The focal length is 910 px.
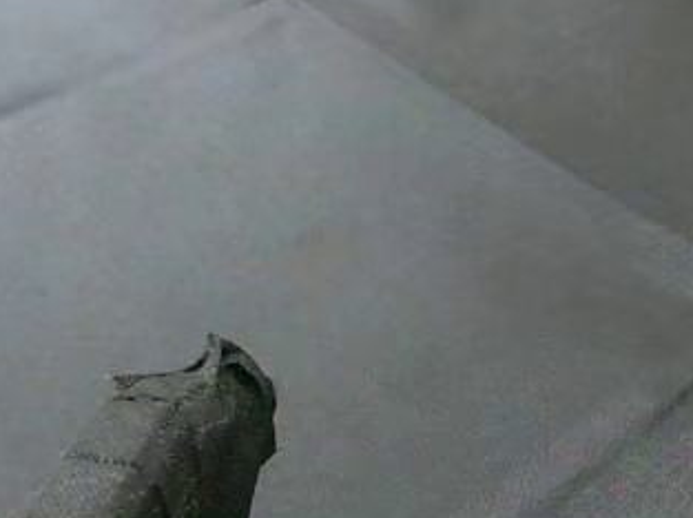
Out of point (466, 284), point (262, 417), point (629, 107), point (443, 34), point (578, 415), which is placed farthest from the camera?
point (443, 34)

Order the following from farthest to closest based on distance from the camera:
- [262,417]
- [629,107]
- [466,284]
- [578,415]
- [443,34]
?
[443,34] > [629,107] > [466,284] > [578,415] > [262,417]

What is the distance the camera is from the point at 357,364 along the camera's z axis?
0.219 m

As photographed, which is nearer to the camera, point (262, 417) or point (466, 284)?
point (262, 417)

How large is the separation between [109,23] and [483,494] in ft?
0.835

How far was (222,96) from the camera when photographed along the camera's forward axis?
31.4 centimetres

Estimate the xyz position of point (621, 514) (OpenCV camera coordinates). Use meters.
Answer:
(0.055, 0.052, 0.174)

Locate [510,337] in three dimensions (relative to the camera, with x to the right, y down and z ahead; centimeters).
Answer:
(3.9, 1.9, 21.3)

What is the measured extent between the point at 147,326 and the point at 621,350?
0.400 ft

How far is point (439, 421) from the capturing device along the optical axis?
0.661 feet

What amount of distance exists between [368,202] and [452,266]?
0.123 feet

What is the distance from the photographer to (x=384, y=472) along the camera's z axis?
0.641 feet

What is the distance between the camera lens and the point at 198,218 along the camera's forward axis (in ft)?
0.888

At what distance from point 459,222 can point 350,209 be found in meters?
0.033

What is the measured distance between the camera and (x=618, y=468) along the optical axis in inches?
7.16

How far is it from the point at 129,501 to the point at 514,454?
0.429 ft

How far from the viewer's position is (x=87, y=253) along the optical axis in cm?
26.9

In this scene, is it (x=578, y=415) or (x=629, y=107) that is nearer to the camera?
(x=578, y=415)

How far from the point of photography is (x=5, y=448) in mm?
226

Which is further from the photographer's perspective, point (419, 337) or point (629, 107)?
point (629, 107)

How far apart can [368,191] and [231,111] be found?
67 millimetres

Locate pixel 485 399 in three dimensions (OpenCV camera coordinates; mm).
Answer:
(32, 32, 202)

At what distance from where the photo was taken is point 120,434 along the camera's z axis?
0.082 metres
